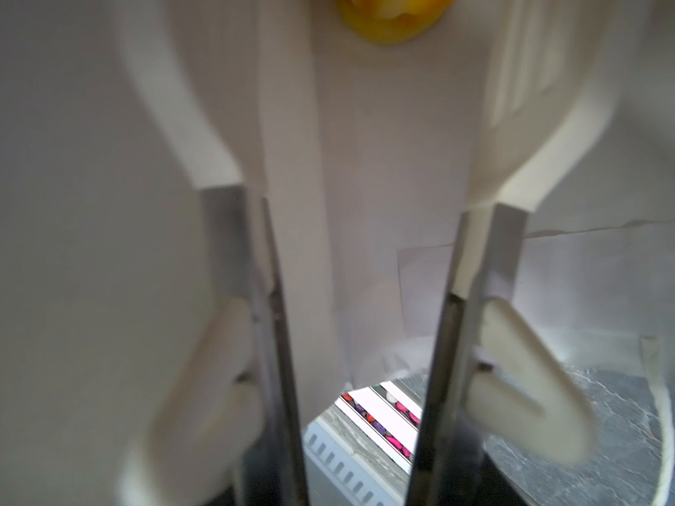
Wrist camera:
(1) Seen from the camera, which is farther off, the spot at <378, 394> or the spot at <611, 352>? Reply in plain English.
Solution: Between the spot at <378, 394> and the spot at <611, 352>, the object deeper in the scene is the spot at <378, 394>.
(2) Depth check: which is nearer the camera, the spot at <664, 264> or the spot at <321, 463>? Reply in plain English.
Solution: Between the spot at <664, 264> and the spot at <321, 463>, the lens is nearest to the spot at <664, 264>.
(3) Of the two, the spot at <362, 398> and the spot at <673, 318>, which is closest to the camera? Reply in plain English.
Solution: Of the spot at <362, 398> and the spot at <673, 318>, the shallower in depth is the spot at <673, 318>.
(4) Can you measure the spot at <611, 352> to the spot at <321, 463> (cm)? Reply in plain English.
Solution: The spot at <611, 352> and the spot at <321, 463> sit about 25.1 cm from each other.
